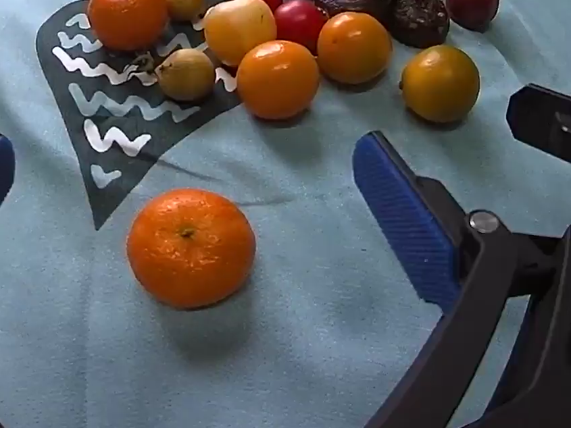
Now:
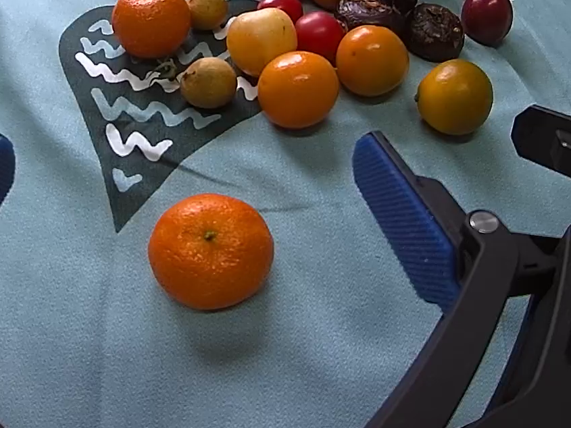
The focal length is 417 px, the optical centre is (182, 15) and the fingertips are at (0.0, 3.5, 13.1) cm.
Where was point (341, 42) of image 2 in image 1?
[322, 30]
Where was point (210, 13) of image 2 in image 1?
[188, 3]
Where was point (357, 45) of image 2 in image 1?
[339, 32]
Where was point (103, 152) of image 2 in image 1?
[81, 149]
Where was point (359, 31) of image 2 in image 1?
[340, 18]
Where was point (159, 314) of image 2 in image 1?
[141, 312]
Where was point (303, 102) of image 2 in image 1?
[283, 92]
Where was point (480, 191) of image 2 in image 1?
[469, 179]
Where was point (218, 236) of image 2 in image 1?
[196, 232]
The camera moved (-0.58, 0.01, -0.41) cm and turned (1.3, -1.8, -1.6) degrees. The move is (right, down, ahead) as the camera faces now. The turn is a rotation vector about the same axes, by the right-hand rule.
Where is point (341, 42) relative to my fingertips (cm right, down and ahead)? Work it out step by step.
Same point in image 1: (322, 30)
Lens distortion: small
Corrected for the turn = (322, 30) rotated by (-1.3, 1.8, 1.6) degrees = (336, 44)
Shift in x = 336 - 341 = -5 px, too small to triangulate
Depth by eye: about 20.9 cm
Right of the camera: about 8.4 cm
Down from the camera: about 1.5 cm
From the fingertips = (right, down, depth) - fingertips = (8.4, 1.5, 20.9) - (0.0, 3.5, 13.1) = (8.4, -2.0, 7.8) cm
Between the fingers? no
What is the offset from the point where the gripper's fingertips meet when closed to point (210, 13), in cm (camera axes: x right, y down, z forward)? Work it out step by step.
Same point in image 1: (188, 3)
Lens distortion: small
Corrected for the turn = (188, 3) rotated by (-1.3, 1.8, 1.6) degrees = (201, 13)
Shift in x = 201 - 210 = -9 px, too small to triangulate
Depth by eye: about 25.4 cm
Right of the camera = (x - centre x) * depth / focal length = (210 - 182) * 25.4 / 417 = 1.7 cm
Down from the camera = (y - centre y) * depth / focal length = (13 - 15) * 25.4 / 417 = -0.1 cm
From the fingertips = (right, down, depth) - fingertips = (1.7, -0.1, 25.4) - (0.0, 3.5, 13.1) = (1.7, -3.6, 12.3) cm
Between the fingers? no
